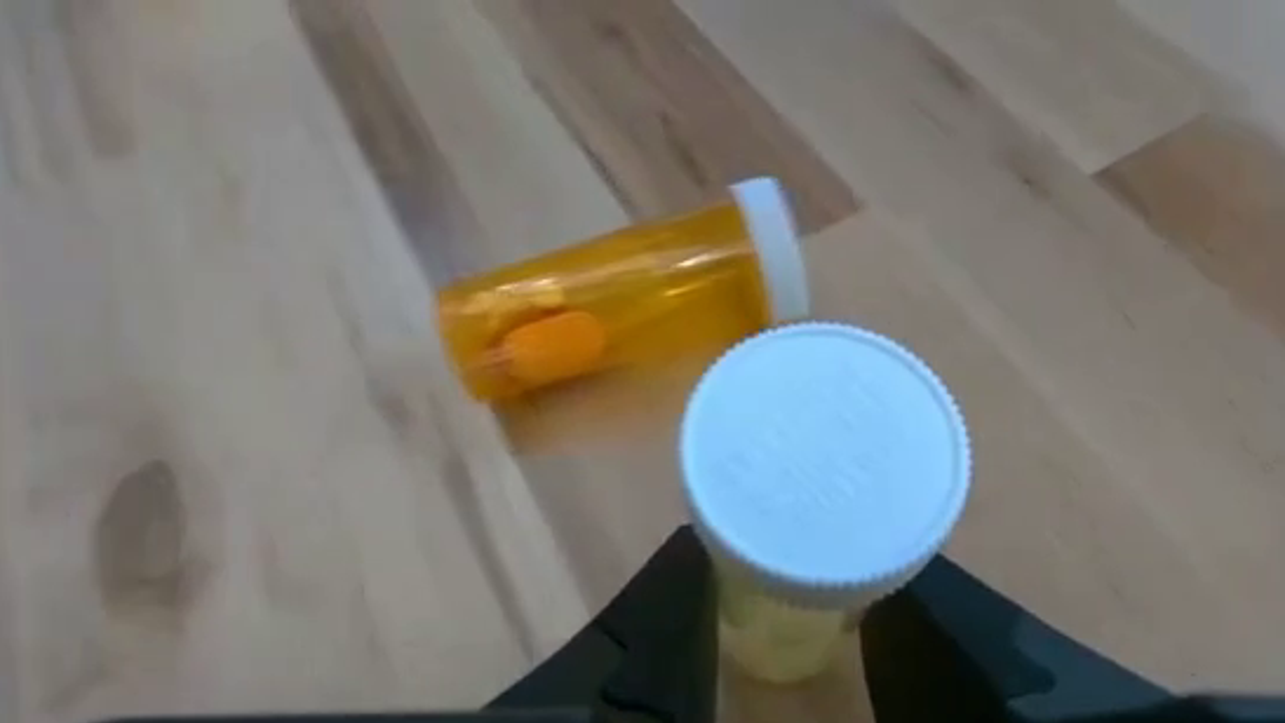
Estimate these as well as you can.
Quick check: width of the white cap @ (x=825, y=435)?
26 millimetres or so.
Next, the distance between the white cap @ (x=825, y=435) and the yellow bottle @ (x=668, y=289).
Roughly 74 millimetres.
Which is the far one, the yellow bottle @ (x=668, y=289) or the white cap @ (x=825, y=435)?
The yellow bottle, it's more distant.
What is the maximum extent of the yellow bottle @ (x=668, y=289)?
It measures roughly 64 millimetres.
